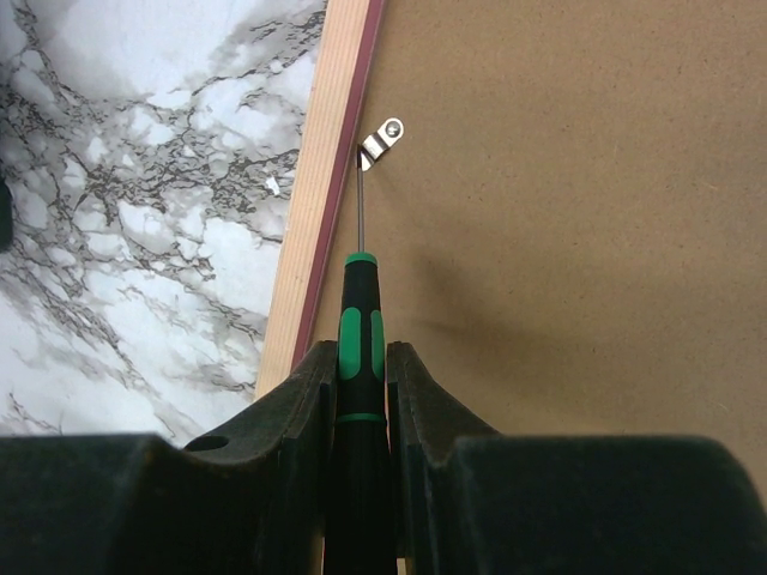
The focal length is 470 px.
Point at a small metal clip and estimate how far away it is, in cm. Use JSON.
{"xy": [376, 144], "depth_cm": 16.8}
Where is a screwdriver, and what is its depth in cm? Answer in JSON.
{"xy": [361, 539], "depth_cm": 8.8}
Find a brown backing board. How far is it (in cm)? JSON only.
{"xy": [566, 204], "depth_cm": 14.8}
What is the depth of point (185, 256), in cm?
23.1
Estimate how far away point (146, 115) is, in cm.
22.2
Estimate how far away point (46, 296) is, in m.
0.286
